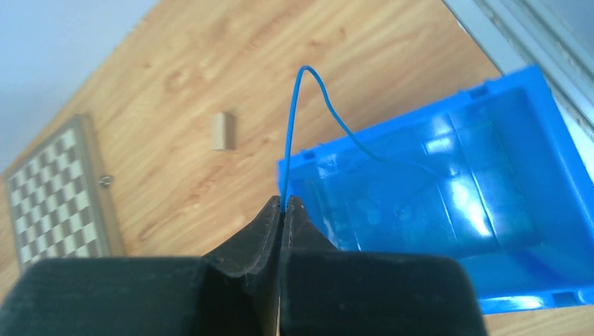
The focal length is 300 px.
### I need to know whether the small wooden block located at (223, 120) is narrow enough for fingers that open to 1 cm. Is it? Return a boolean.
False

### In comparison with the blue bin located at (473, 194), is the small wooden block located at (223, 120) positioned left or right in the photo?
Left

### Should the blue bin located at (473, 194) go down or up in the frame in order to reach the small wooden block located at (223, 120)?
Up

